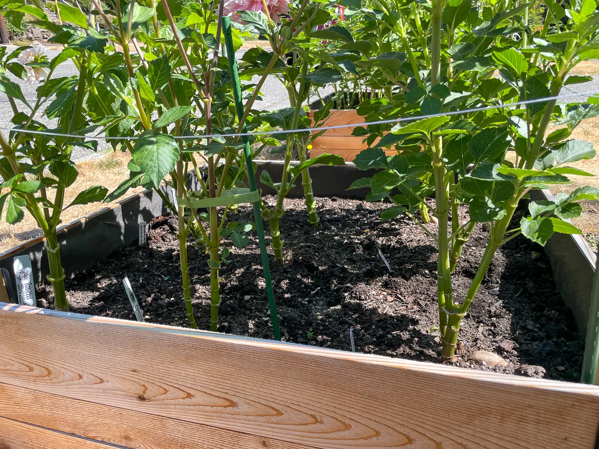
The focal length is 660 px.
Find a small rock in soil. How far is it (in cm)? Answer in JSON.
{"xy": [487, 358], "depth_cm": 110.9}
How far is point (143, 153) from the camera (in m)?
0.841
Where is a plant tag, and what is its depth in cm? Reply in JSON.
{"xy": [24, 281], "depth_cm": 119.2}
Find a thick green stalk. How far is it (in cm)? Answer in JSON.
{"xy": [183, 248], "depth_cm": 111.2}
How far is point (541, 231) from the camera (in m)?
0.900
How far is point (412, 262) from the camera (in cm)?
144.3
